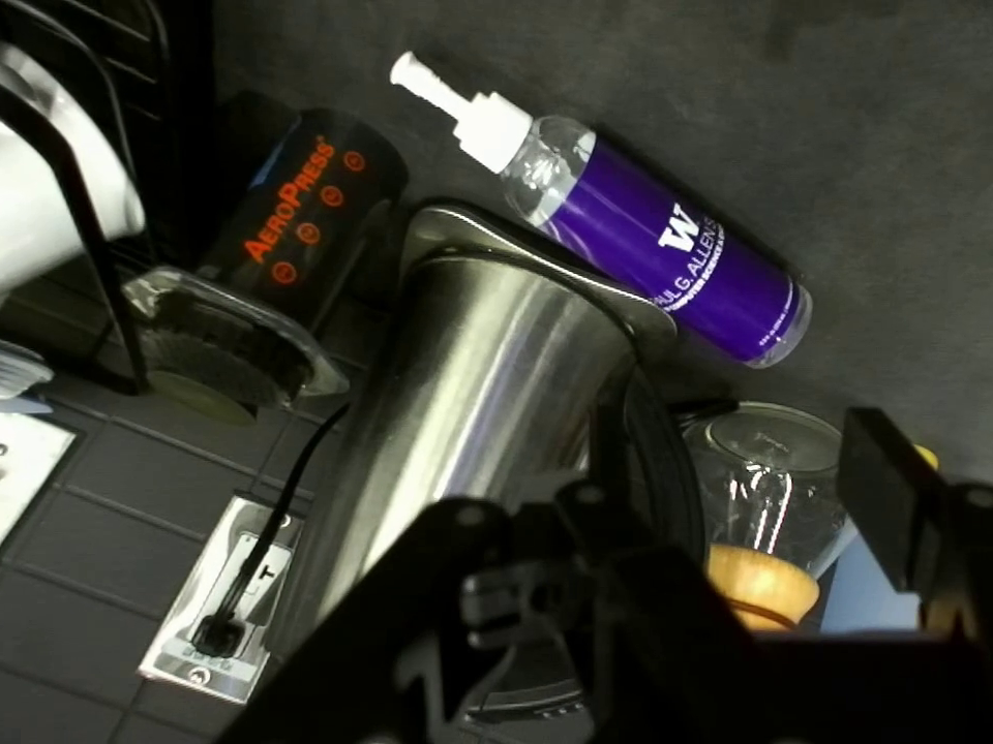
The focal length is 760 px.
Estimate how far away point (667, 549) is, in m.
0.103
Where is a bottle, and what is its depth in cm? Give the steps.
Position in the image: (583, 194)
Edge pixels: (566, 246), (628, 159)
Apparent size = sqrt((628 - 566)**2 + (246 - 159)**2) = 107 px
Real size ~ 4.4 cm
Distance from the camera = focal length * real size / apparent size = 760 * 4.4 / 107 = 31.3 cm
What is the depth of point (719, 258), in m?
0.328
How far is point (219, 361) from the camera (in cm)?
33.4
